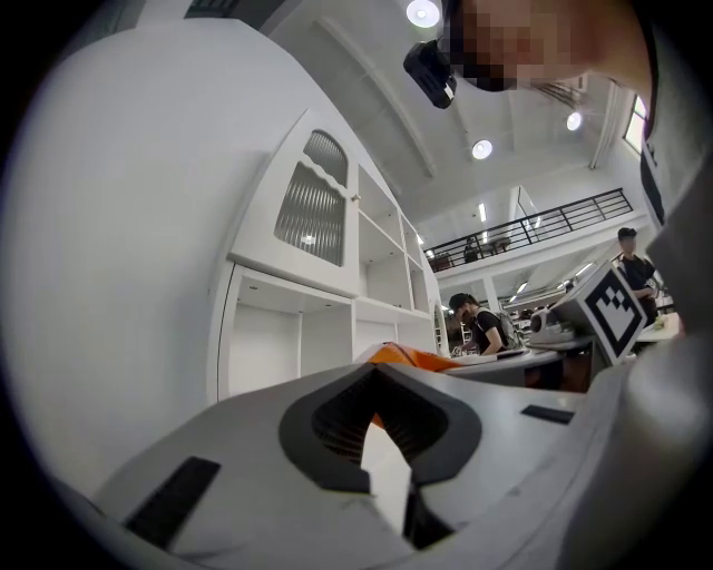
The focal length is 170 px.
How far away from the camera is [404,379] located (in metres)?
0.083

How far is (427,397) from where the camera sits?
0.203 ft

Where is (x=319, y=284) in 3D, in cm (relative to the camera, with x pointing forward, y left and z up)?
(34.5, 9.4, -0.1)

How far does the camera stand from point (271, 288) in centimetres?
29.8

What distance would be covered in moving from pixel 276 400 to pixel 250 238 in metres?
0.253

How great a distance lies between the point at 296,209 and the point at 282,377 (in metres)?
0.459

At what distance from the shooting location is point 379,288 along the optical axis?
847mm

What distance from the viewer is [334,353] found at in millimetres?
400

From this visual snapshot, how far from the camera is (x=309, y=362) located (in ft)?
1.472

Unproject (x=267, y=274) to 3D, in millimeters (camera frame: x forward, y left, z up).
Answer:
(267, 166, 17)

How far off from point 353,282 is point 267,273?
212mm

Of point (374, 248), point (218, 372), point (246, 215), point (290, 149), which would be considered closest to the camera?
point (218, 372)

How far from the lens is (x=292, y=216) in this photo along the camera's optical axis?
0.311 m

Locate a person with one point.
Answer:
(485, 328)

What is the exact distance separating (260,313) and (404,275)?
0.626 m

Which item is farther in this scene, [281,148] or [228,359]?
[281,148]

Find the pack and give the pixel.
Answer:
(409, 355)

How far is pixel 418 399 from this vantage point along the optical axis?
0.217ft

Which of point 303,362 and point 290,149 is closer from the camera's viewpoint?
point 290,149
